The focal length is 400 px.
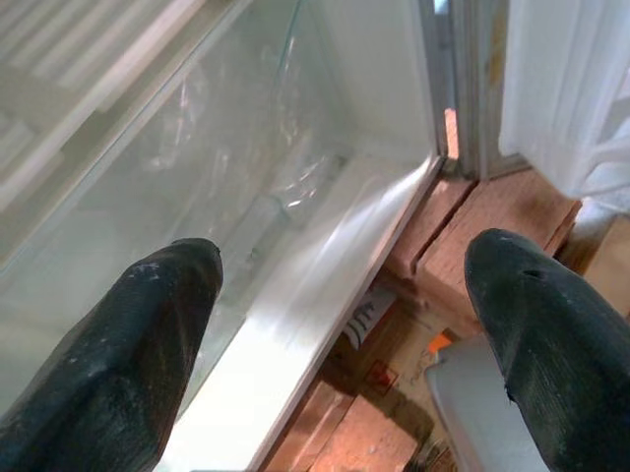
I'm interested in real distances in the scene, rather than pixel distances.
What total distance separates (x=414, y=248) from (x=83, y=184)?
1.005 feet

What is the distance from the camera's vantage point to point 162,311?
0.217 ft

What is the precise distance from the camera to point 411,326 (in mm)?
554

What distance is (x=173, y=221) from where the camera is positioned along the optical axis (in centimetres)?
29.8

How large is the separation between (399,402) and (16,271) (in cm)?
43.4

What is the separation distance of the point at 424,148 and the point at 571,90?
154mm

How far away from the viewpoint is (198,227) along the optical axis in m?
0.317

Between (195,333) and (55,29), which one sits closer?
(195,333)

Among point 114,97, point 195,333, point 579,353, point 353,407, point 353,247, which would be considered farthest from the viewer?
point 353,407

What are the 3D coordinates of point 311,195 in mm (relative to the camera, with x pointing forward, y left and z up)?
(404, 6, 40)

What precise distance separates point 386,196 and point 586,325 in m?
0.332

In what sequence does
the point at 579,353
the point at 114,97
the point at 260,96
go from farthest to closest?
the point at 260,96 → the point at 114,97 → the point at 579,353

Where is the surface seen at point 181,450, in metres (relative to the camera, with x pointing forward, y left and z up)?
(0.331, 0.113, -0.179)

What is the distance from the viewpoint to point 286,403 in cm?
33.3

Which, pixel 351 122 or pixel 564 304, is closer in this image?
pixel 564 304

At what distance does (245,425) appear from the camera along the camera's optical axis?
0.330m

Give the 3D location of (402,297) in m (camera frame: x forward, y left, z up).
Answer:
(0.568, -0.119, -0.088)

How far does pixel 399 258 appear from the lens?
0.430 meters

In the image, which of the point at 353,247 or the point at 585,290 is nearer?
the point at 585,290

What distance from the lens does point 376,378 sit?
20.68 inches

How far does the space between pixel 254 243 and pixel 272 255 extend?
27 mm

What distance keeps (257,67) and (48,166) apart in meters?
0.154

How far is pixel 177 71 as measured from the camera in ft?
0.765
